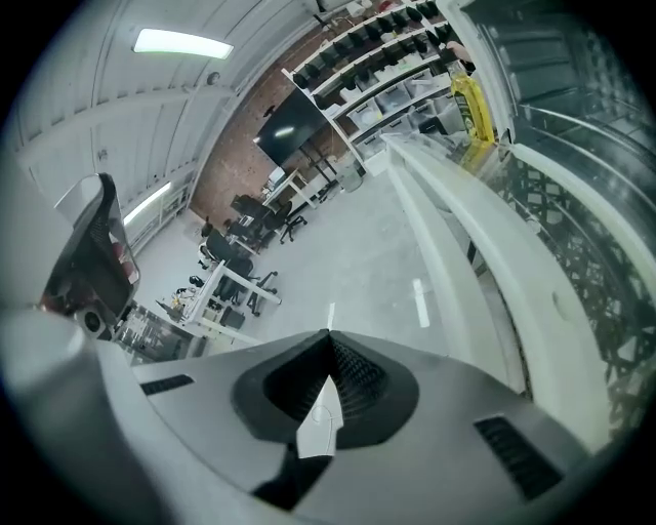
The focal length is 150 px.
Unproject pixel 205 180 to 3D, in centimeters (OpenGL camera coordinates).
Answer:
(-335.7, 203.1, -325.0)

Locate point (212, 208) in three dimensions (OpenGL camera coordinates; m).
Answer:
(-3.557, 1.446, -3.912)

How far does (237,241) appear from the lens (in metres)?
4.017

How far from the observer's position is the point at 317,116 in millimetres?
1880

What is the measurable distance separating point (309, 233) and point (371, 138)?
5.598ft

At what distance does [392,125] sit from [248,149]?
281.3 centimetres

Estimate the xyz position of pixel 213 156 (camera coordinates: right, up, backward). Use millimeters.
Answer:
(-2767, 2375, -2771)

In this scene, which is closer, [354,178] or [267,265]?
[354,178]

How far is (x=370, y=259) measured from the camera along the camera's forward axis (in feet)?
4.043

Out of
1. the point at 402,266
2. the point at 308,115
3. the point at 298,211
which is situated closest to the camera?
the point at 402,266

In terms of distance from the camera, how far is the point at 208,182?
3.276m

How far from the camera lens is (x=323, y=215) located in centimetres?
245.7

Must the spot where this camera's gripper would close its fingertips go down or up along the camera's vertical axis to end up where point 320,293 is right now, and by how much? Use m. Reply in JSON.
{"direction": "down", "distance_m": 0.290}

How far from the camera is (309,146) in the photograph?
247.3 centimetres

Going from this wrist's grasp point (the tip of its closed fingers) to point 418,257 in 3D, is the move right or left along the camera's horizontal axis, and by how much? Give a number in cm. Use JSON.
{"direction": "right", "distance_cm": 58.7}

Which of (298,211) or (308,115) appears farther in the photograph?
(298,211)

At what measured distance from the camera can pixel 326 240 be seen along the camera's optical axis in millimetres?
1906

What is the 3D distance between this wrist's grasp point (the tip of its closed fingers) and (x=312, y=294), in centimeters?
140.7

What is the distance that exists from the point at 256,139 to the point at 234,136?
901 mm

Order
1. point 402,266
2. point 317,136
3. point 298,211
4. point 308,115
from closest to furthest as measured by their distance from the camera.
point 402,266 < point 308,115 < point 317,136 < point 298,211

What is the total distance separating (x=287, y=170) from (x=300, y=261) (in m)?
2.134

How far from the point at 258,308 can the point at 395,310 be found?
1915 millimetres

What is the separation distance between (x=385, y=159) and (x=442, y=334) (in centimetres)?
217.1

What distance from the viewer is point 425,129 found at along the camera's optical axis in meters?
0.565

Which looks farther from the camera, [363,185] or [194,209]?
[194,209]

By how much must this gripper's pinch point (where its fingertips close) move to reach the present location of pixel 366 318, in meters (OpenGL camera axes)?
(0.240, -0.348, -0.844)

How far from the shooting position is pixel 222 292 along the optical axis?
1.765 m
